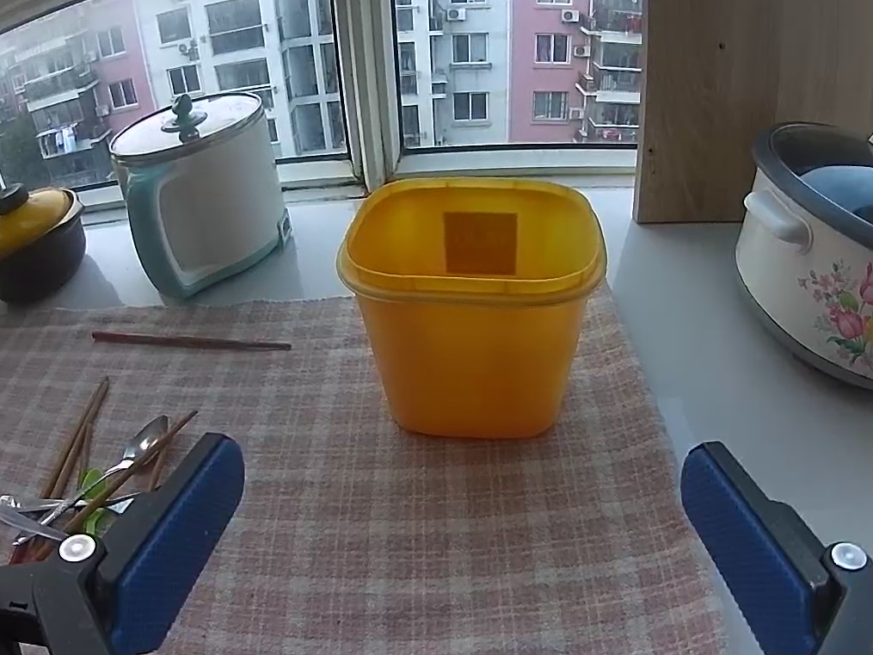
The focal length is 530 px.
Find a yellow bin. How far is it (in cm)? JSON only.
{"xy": [489, 367], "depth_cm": 29.4}
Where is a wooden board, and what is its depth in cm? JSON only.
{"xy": [781, 9], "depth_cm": 45.3}
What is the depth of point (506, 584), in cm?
26.4
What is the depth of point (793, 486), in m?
0.295
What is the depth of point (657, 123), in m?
0.517
